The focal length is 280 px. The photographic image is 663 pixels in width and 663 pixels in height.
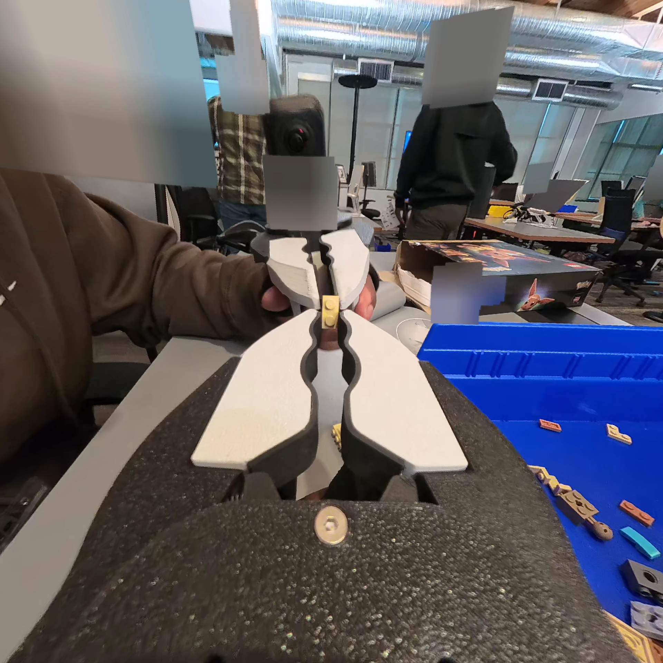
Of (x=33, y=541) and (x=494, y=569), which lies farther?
(x=33, y=541)

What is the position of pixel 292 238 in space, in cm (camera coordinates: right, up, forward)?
(-2.9, 6.9, 20.6)

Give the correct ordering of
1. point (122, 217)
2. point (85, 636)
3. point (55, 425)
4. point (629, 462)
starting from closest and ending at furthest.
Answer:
point (85, 636)
point (629, 462)
point (55, 425)
point (122, 217)

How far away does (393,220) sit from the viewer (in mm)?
3488

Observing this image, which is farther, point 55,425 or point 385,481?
point 55,425

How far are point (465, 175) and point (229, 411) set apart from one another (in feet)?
5.607

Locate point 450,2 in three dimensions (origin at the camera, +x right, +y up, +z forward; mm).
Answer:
(1473, 4069, 3445)

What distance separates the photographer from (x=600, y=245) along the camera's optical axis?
2803 millimetres

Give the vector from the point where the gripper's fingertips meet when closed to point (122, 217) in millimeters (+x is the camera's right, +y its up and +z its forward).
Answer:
(-254, 131, 195)

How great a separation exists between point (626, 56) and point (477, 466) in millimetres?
7172

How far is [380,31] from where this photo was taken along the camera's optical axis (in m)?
3.984

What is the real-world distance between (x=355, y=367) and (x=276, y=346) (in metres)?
0.030

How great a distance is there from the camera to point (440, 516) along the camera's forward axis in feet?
0.169

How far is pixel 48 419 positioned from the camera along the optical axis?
25.4 cm

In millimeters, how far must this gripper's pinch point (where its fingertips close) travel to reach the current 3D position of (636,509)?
263

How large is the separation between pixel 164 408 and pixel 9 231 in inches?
7.44

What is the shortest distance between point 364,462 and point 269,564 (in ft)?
0.107

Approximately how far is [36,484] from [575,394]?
482mm

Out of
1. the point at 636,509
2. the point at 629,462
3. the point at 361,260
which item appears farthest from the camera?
the point at 629,462

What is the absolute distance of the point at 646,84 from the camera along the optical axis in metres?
4.734

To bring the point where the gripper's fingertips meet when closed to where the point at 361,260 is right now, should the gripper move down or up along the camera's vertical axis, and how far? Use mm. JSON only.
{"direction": "up", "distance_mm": 33}

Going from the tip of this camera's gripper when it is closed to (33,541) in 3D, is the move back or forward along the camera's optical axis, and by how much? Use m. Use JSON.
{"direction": "forward", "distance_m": 0.025}

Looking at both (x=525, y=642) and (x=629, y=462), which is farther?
(x=629, y=462)

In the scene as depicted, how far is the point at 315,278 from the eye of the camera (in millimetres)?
144

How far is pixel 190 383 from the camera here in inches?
11.89

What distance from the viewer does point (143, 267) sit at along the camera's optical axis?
343 mm

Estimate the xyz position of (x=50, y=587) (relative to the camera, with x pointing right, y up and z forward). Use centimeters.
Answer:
(-15.3, -14.0, 15.2)
